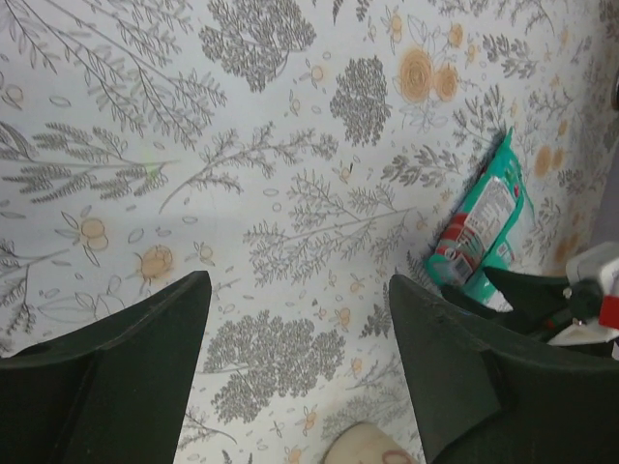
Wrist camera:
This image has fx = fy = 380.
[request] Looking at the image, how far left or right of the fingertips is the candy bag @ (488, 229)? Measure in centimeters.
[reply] 18.8 cm right
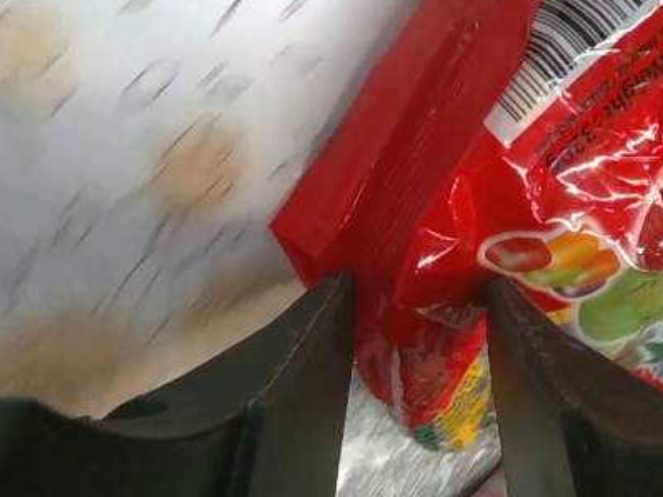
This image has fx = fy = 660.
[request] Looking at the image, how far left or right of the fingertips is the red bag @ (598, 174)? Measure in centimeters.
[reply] 3.6 cm right
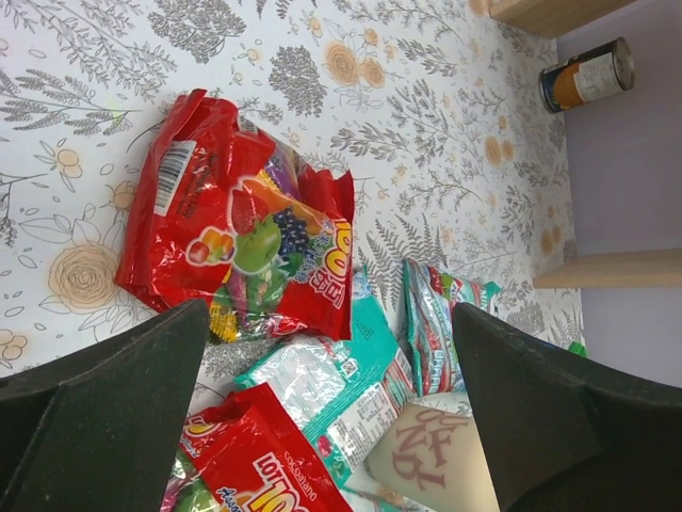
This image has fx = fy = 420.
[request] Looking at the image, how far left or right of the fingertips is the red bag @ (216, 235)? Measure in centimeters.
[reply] 6.7 cm left
